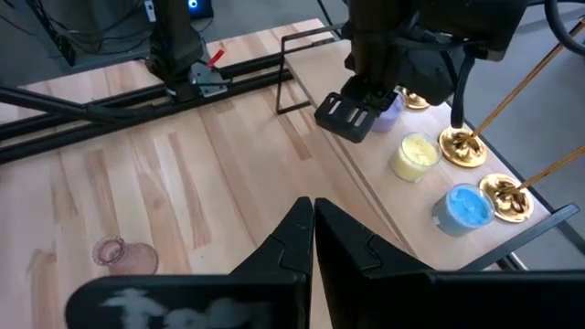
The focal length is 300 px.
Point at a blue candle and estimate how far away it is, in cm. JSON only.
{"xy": [462, 209], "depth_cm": 33.4}
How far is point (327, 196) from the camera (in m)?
0.529
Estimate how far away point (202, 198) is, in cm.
51.0
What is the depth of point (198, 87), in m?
0.598
